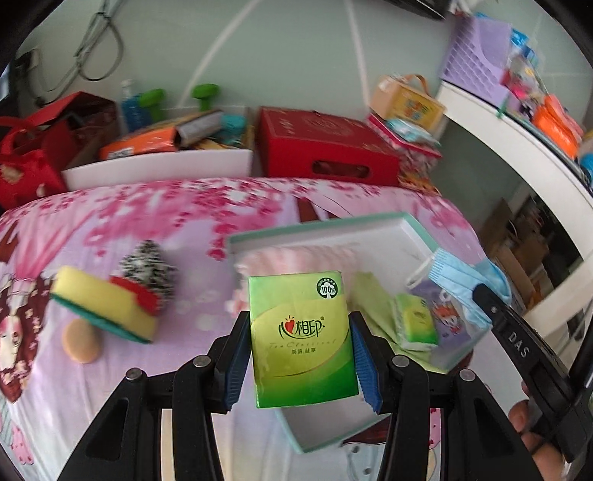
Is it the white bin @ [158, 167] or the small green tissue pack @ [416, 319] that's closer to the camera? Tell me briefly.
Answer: That's the small green tissue pack.
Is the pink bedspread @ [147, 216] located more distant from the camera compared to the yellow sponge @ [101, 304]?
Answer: yep
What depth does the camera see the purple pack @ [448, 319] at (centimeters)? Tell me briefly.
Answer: Its depth is about 23.8 centimeters.
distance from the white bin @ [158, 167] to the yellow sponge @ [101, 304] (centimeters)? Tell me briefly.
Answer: About 31.7 centimeters.
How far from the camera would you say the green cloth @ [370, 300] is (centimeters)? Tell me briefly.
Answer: Looks like 24.7 centimeters.
